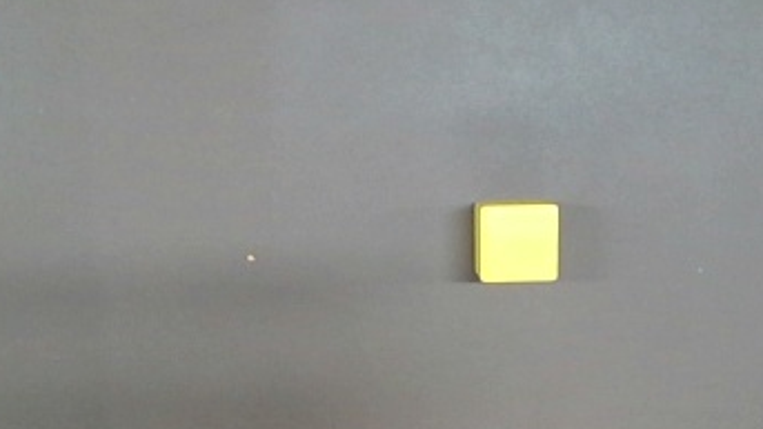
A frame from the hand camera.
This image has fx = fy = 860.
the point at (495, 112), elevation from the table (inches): 0.0
